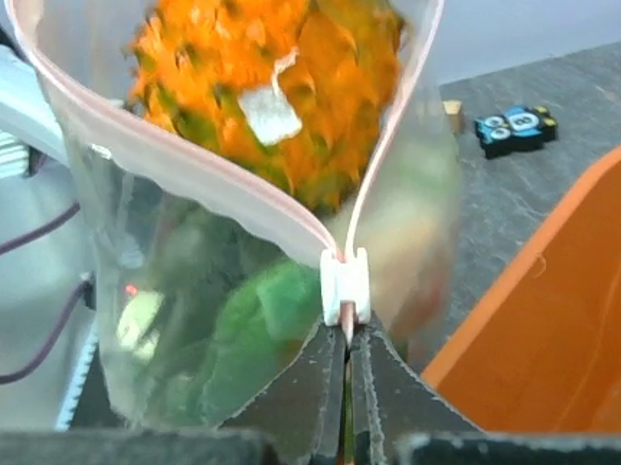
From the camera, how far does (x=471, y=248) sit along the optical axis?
0.486m

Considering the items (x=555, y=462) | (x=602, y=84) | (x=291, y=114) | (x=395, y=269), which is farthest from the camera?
(x=602, y=84)

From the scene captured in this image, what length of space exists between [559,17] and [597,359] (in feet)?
1.853

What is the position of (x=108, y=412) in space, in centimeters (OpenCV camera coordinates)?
(-14.3, 13.0, 45.4)

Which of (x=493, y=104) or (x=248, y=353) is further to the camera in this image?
(x=493, y=104)

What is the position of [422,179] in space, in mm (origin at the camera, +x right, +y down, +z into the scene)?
(29, -13, 156)

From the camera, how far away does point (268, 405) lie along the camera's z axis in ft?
0.288

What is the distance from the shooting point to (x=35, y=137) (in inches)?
21.33

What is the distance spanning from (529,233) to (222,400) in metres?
0.354

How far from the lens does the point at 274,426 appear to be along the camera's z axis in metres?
0.079

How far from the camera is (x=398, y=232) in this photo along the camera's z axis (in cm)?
14.8

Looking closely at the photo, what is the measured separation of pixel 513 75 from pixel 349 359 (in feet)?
2.094

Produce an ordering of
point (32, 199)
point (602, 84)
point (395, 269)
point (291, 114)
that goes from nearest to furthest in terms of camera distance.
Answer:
point (395, 269) → point (291, 114) → point (602, 84) → point (32, 199)

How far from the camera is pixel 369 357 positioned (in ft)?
0.354

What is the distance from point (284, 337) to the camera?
16.8cm

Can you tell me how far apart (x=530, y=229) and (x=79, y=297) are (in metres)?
0.395

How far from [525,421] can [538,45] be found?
622 mm

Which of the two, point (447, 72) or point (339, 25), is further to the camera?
point (447, 72)

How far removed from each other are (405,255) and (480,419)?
10.7cm

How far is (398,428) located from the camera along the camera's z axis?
0.255 ft

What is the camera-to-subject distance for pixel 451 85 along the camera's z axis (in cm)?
69.6

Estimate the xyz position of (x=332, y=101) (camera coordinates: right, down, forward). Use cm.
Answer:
(0.8, -4.4, 20.9)

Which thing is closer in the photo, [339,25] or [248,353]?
[248,353]
